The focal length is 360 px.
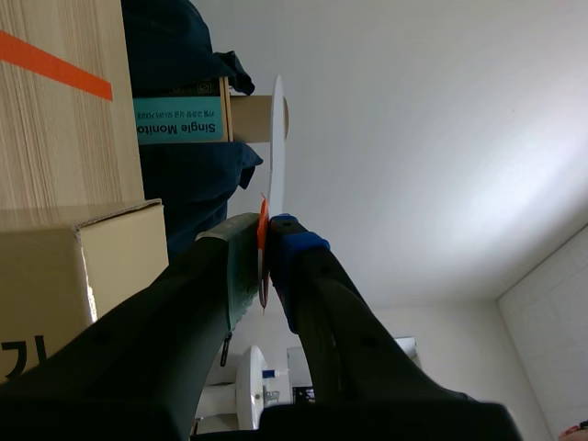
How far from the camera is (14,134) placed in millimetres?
238

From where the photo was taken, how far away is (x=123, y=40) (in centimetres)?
43.5

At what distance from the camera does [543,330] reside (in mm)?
2097

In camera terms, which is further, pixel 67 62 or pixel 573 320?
pixel 573 320

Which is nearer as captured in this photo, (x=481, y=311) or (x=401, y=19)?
(x=401, y=19)

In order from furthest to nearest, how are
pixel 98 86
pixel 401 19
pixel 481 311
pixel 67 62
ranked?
pixel 481 311 → pixel 401 19 → pixel 98 86 → pixel 67 62

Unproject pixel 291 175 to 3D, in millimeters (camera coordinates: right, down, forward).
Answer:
(-30, -163, 1356)

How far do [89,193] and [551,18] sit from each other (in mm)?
1190

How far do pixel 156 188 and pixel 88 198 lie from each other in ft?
0.64

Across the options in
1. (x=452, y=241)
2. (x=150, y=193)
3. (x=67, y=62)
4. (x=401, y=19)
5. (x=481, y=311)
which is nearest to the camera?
(x=67, y=62)

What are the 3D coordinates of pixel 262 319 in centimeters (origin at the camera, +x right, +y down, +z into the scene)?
(-26.3, 71.0, 252.6)

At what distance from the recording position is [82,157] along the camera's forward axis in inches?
12.76

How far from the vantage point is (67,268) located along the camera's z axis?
127 mm

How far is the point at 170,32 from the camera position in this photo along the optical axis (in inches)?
20.35

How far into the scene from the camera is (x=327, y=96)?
109.5cm

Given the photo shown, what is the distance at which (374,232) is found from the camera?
1.70 meters

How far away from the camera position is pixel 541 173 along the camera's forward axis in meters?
1.44

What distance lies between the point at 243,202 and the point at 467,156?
881mm

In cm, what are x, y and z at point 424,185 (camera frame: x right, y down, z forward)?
(50.6, -13.4, 145.1)

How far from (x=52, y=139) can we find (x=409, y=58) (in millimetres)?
978

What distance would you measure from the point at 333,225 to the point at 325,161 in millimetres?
406

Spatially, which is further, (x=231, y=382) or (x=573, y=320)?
(x=231, y=382)

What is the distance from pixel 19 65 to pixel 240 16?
76.5 cm
